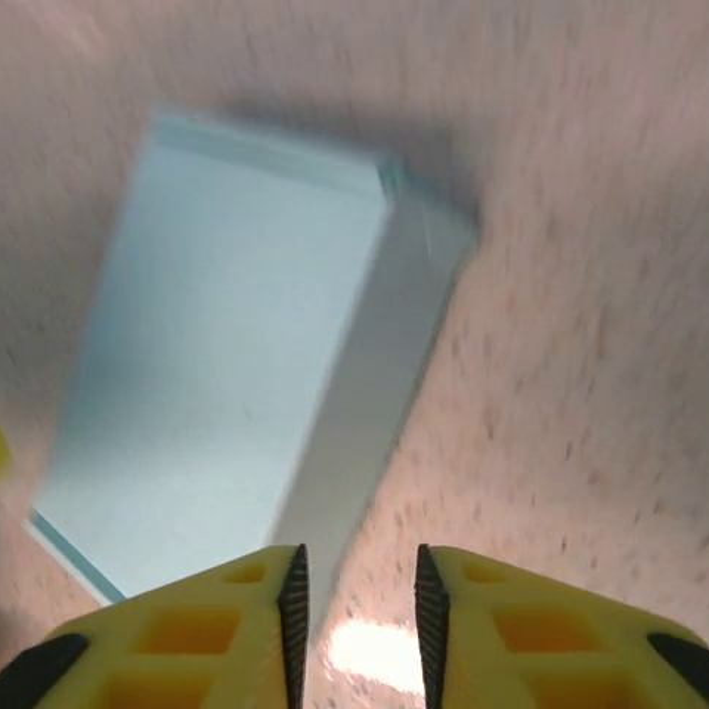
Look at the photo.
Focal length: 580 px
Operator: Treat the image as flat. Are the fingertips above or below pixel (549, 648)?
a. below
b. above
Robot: b
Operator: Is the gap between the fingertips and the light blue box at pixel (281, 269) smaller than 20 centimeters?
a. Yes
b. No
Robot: a
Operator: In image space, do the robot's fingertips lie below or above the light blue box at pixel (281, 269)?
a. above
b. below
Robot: b
